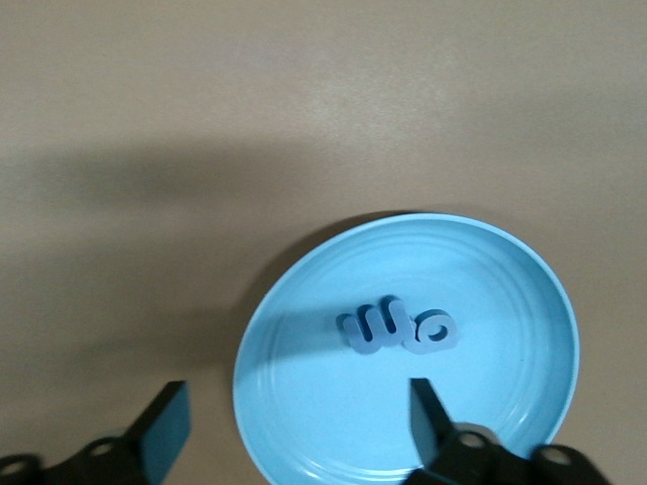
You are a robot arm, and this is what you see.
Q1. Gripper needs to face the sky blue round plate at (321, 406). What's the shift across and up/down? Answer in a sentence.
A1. In the wrist camera view, aligning the jaws with the sky blue round plate takes a move of 0.9 cm to the right and 4.6 cm down.

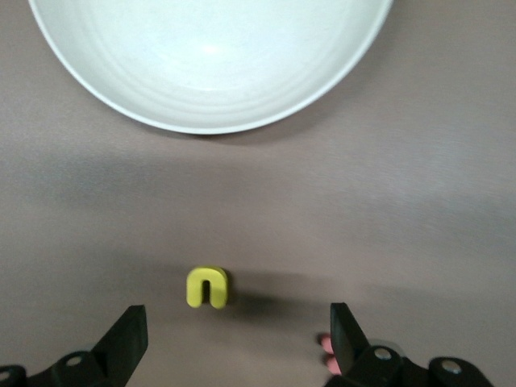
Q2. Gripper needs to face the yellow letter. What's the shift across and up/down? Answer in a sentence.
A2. In the wrist camera view, aligning the jaws with the yellow letter takes a move of 1.7 cm to the left and 0.8 cm up.

